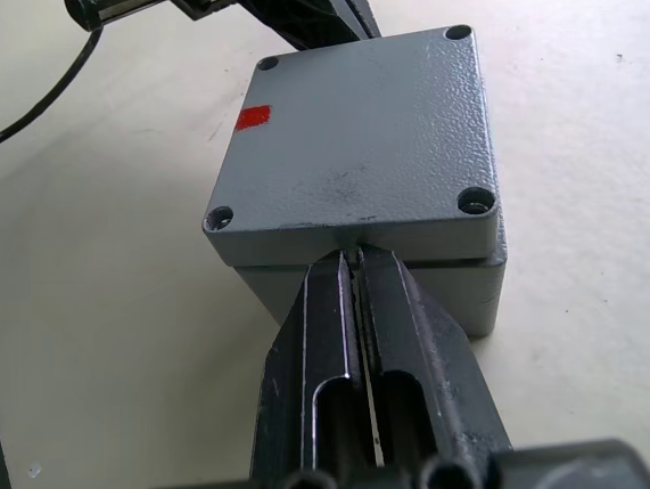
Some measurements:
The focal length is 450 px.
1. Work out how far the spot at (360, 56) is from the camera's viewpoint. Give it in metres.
Roughly 0.133 m.
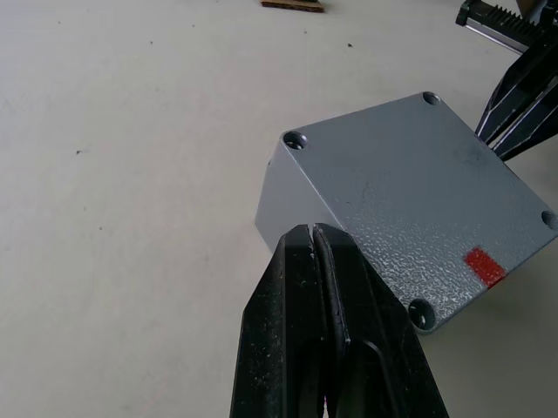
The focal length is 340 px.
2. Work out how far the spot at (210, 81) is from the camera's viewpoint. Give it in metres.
Roughly 0.198 m.
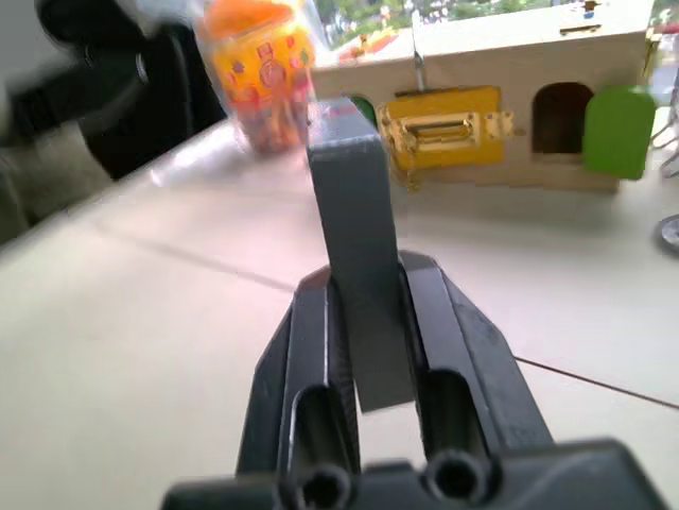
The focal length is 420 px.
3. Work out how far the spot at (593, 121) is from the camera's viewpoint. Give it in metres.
Roughly 0.276 m.
